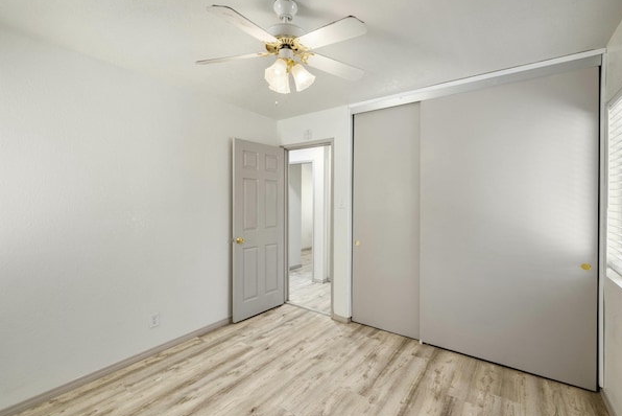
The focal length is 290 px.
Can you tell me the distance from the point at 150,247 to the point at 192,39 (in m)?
1.73

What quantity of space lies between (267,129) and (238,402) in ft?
9.57

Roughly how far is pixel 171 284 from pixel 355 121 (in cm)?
251

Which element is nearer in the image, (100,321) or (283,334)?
(100,321)

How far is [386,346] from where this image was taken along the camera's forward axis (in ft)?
9.02

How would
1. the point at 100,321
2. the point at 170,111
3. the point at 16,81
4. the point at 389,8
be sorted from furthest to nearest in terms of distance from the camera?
the point at 170,111, the point at 100,321, the point at 16,81, the point at 389,8

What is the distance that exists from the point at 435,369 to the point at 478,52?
245 centimetres

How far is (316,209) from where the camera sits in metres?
4.84

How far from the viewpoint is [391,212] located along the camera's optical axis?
3005 mm

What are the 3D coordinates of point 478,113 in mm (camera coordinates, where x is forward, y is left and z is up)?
(2460, -1430, 804)

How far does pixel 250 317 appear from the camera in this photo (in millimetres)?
3438

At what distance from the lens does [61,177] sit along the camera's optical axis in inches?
83.4

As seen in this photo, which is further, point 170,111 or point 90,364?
point 170,111

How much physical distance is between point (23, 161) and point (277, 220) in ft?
7.70

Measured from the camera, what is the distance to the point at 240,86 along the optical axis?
2753 millimetres

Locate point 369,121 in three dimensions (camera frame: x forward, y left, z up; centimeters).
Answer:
(313, -64, 92)

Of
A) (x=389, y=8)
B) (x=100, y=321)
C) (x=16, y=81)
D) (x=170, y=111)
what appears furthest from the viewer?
(x=170, y=111)

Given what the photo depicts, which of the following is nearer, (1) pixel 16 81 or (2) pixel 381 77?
(1) pixel 16 81

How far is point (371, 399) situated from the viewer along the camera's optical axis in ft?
6.60

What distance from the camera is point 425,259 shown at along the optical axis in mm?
2737

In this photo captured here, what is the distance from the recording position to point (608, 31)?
1794mm

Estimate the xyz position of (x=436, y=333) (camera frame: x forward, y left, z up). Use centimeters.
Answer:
(269, -117, -117)

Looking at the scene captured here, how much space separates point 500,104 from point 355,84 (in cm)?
122
